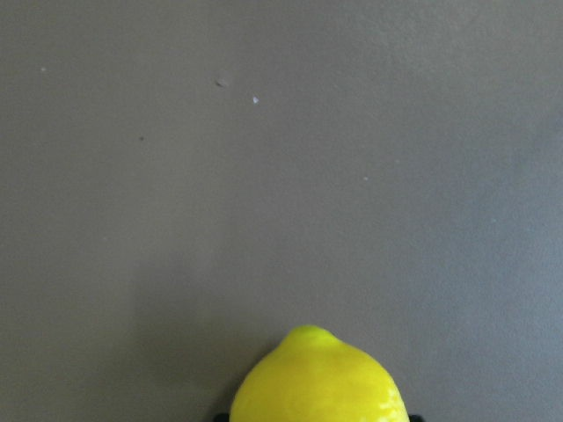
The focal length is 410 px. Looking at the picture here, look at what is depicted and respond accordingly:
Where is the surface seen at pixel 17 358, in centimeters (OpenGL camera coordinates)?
(-10.7, -6.0, -16.3)

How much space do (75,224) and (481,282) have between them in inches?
6.58

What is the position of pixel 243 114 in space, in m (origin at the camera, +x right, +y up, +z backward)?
(-0.016, 0.039, -0.165)

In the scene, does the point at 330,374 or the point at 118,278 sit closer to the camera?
the point at 330,374

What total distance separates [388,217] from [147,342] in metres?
0.110

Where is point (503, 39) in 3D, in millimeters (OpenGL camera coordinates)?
(92, 71, -167)

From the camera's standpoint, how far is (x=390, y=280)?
0.165 metres

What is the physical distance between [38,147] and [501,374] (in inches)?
8.29

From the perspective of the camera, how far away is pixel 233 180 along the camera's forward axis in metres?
0.165

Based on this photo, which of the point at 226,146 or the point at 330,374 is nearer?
the point at 330,374

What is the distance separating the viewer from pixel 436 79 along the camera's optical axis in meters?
0.167

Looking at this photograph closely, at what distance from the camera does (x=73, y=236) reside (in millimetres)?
164

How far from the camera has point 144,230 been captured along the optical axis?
0.164 meters

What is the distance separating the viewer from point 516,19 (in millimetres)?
167

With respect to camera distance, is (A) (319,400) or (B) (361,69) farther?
(B) (361,69)

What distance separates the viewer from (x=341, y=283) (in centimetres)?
16.5

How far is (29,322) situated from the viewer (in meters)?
0.163

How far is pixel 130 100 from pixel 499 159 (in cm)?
15.3

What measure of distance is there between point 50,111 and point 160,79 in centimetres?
4.6

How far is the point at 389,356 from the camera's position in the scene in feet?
0.541
